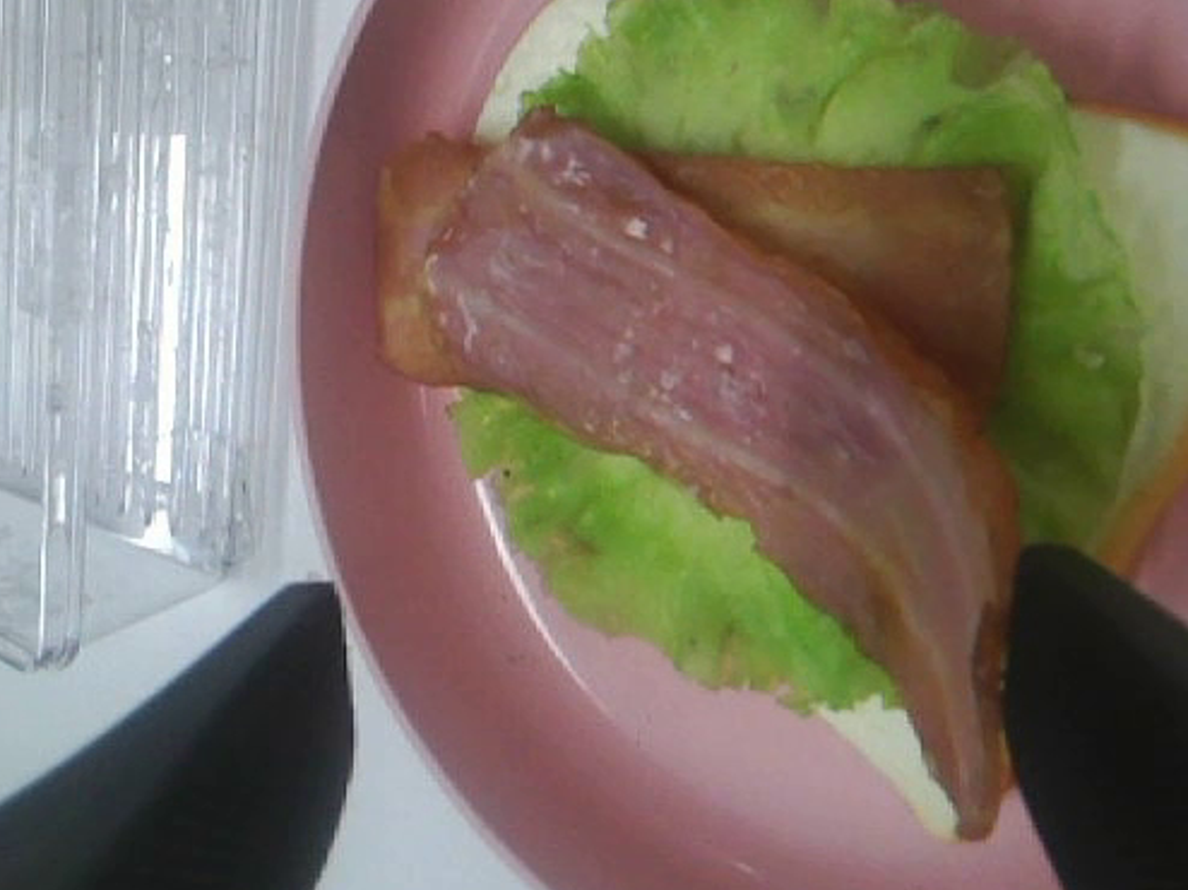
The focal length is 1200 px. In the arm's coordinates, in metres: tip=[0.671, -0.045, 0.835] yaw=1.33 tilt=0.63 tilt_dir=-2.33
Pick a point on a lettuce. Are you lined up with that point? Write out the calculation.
Lettuce: at (763, 58)
Spot straight below the gripper: (834, 555)
Error right in the picture ~ -0.018 m
Error up in the picture ~ 0.068 m
Picture right, in the arm's axes = (cos(yaw), sin(yaw)) = (cos(1.33), sin(1.33)) = (0.238, 0.971)
Picture up, in the arm's axes = (-sin(yaw), cos(yaw)) = (-0.971, 0.238)
Move = error right * picture right + error up * picture up = -0.018 * (0.238, 0.971) + 0.068 * (-0.971, 0.238) = (-0.070, -0.001) m
Goal = tip + move = (0.671, -0.045) + (-0.070, -0.001) = (0.601, -0.046) m
Distance to move = sqrt((-0.070)**2 + (-0.001)**2) = 0.070 m
Lined up (within 0.02 m)? 0.070 >= 0.02, so no
